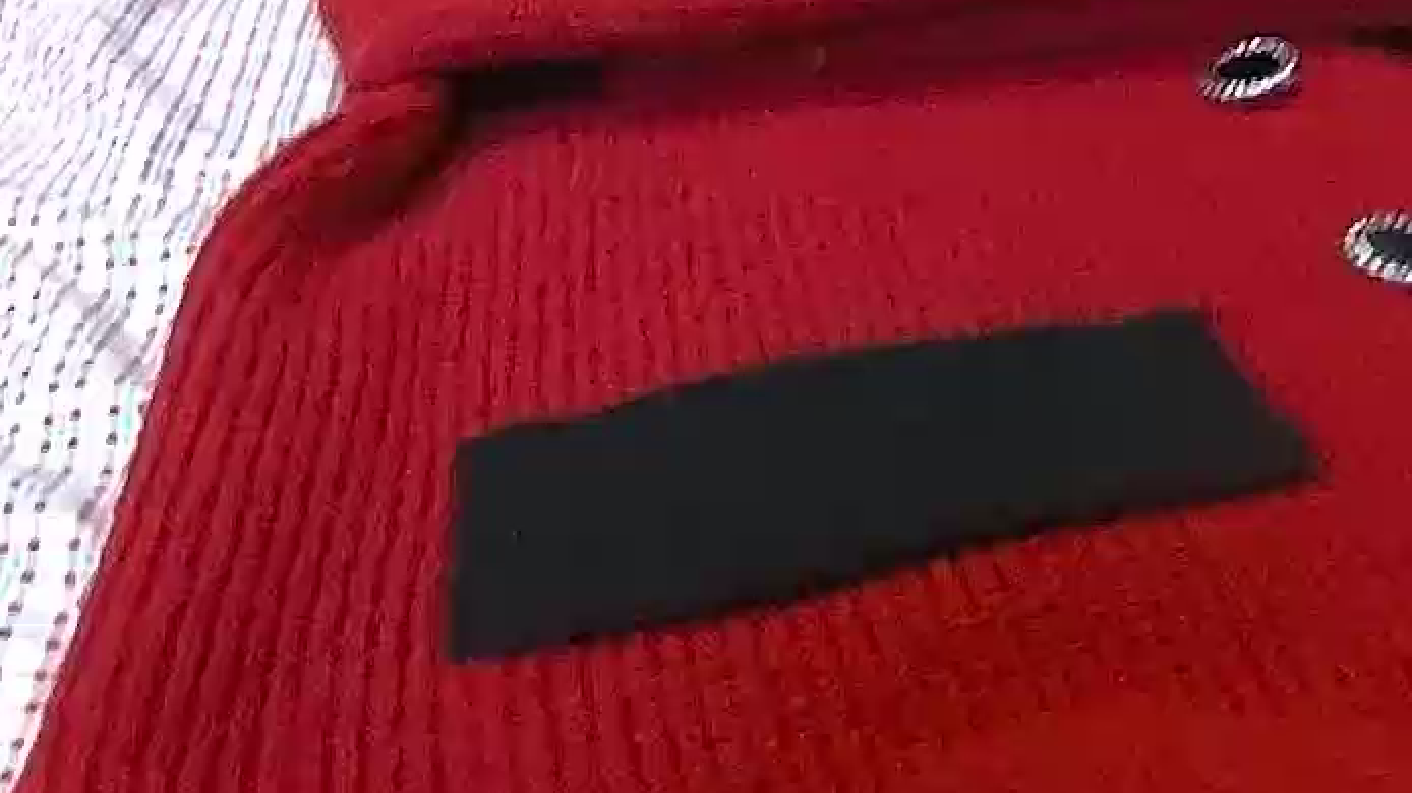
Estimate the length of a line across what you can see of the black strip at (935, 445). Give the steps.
Actual size ≈ 11.3 cm
Edges: (454, 555), (1243, 376)
Size in pixels = √((1243 - 454)² + (555 - 376)²) = 809 px
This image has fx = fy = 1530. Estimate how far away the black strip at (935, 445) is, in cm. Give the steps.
Depth = focal length × actual size / size in pixels = 1530 × 11.3 / 809 = 21.4 cm
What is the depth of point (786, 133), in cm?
28.2
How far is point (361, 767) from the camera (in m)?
0.165
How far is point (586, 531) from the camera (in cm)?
19.8
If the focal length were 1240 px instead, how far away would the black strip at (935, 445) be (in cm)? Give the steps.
Depth = focal length × actual size / size in pixels = 1240 × 11.3 / 809 = 17.3 cm
